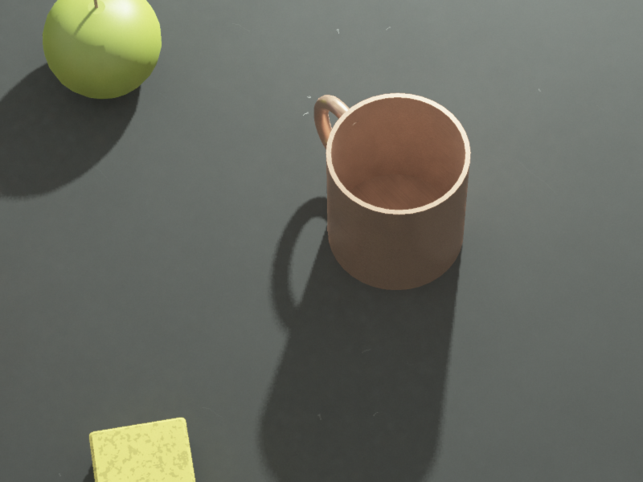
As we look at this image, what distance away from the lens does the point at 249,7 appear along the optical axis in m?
1.527

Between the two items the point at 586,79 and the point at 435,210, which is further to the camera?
the point at 586,79

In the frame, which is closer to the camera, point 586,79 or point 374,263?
point 374,263

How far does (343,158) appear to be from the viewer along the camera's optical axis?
55.08 inches

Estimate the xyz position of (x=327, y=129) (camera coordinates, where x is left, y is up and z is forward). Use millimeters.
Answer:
(-4, 74, 1423)

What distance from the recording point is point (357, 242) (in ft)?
4.497

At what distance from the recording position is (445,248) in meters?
1.386

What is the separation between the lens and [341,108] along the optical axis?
1380 millimetres

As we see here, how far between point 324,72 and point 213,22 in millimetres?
90

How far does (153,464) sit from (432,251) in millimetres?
227

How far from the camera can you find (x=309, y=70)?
4.916 ft

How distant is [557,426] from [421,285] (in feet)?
0.434

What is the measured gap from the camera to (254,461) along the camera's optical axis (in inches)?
52.99

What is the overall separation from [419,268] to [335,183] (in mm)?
92

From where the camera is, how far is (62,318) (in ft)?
4.593

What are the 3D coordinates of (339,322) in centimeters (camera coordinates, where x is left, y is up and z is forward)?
(-1.2, -5.3, 139.6)
